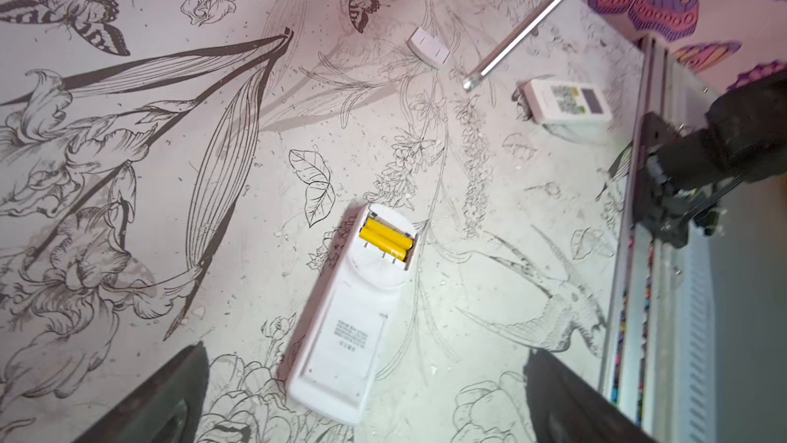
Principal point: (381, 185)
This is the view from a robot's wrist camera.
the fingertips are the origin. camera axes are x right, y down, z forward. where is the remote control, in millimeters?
(-13, 40, 143)
